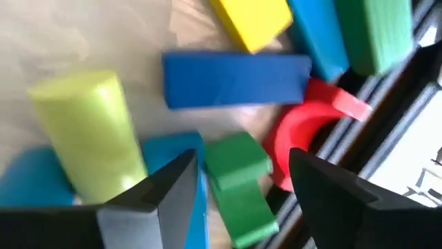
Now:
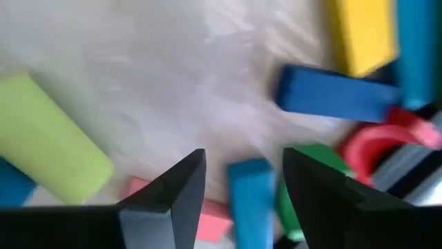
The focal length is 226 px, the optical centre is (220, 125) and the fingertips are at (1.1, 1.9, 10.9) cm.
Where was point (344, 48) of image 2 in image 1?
[230, 19]
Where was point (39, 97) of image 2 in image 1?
out of view
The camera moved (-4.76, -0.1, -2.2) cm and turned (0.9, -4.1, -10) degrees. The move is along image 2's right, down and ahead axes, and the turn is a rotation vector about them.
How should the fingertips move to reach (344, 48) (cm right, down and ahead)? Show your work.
Match in image 1: (230, 19)
Lens distortion: small
With the camera's turn undone = (230, 19) rotated by (-0.9, 4.1, 10) degrees = (264, 27)
Disparity in x = 264 - 344 = -80 px
Pixels from centre = 264 - 220 = 44 px
Depth = (focal length * move right - pixels from centre * move ahead) / disparity = (226 * (-4.76) - 44 * (-2.2)) / (-80) = (-1075.76 - (-96.8)) / (-80) = -978.96 / (-80) = 12.2 cm
Right of the camera = (x - centre x) * depth / focal length = (344 - 220) * 12.2 / 226 = 6.7 cm
Down from the camera = (y - centre y) * depth / focal length = (48 - 125) * 12.2 / 226 = -4.2 cm
From the fingertips = (right, down, depth) - fingertips = (6.7, -4.2, 12.2) - (1.1, 1.9, 10.9) = (5.6, -6.1, 1.3) cm
If I closed now, would that point be between the fingertips? no
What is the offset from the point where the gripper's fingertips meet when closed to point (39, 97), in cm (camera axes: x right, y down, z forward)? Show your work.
Match in image 1: out of view, so can't triangulate
Depth ~ 9.8 cm
Right of the camera ~ -8.0 cm
Down from the camera ~ -1.2 cm
From the fingertips = (right, down, depth) - fingertips = (-8.0, -1.2, 9.8) - (1.1, 1.9, 10.9) = (-9.1, -3.1, -1.1) cm
If I closed now, would that point be between the fingertips? no
